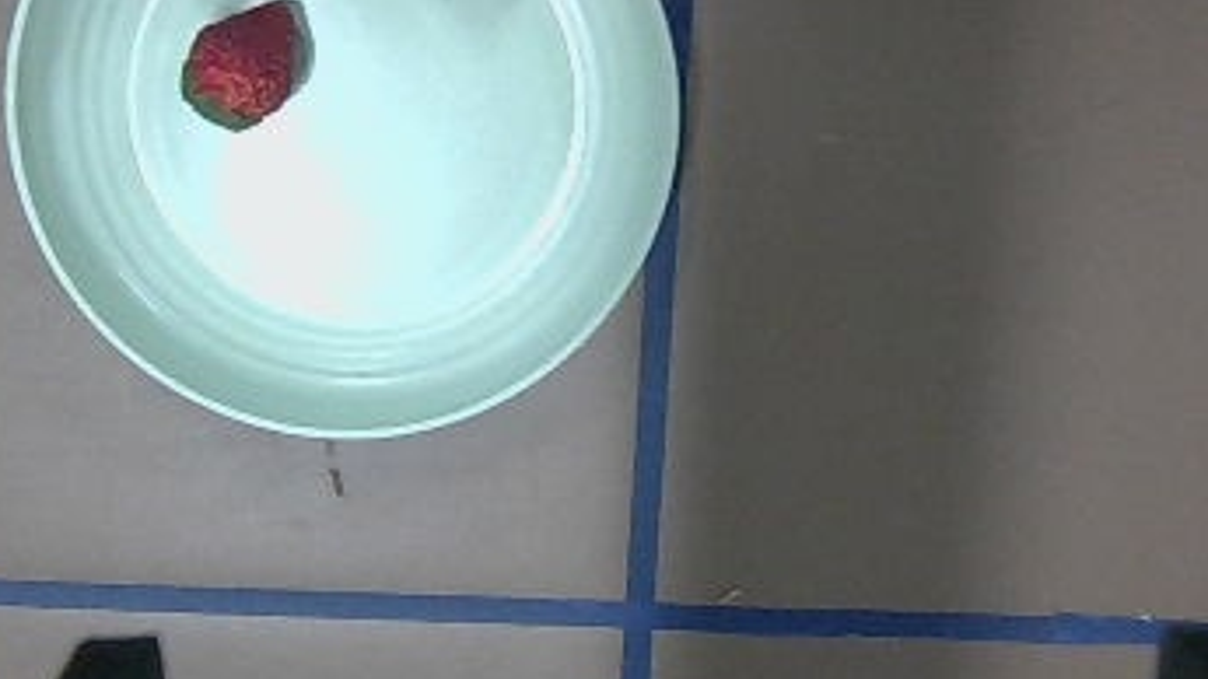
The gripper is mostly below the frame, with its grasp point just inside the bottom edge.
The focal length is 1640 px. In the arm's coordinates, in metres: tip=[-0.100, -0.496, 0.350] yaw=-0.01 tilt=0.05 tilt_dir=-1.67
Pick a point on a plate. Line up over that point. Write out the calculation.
Plate: at (411, 239)
Where the gripper would land: (608, 115)
Error right in the picture ≈ -0.060 m
Error up in the picture ≈ -0.039 m
Picture right, in the arm's axes = (cos(yaw), sin(yaw)) = (cos(-0.01), sin(-0.01)) = (1.000, -0.010)
Picture up, in the arm's axes = (-sin(yaw), cos(yaw)) = (0.010, 1.000)
Move = error right × picture right + error up × picture up = -0.060 × (1.000, -0.010) + (-0.039) × (0.010, 1.000) = (-0.060, -0.038) m
Goal = tip + move = (-0.100, -0.496) + (-0.060, -0.038) = (-0.160, -0.534) m
Length of the move = √((-0.060)² + (-0.038)²) = 0.071 m
Lined up before the move (within 0.02 m)? 0.071 ≥ 0.02, so no
